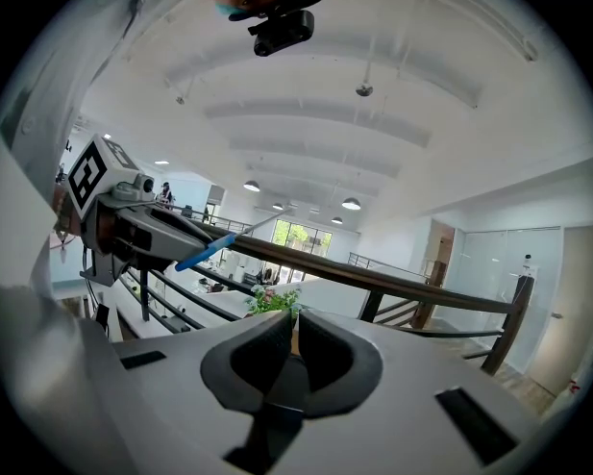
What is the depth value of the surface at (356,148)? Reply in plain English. In camera coordinates, the surface at (356,148) has a depth of 128.9 inches.
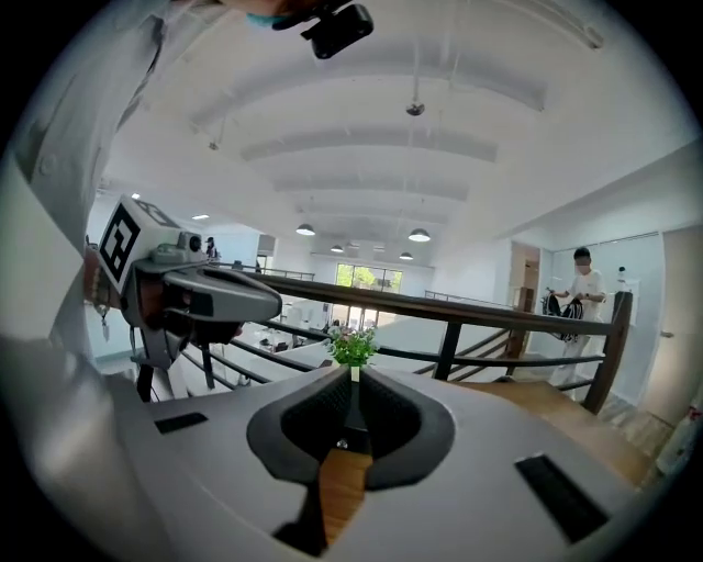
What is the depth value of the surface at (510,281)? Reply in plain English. In camera coordinates, the surface at (510,281) has a depth of 112.0 inches.
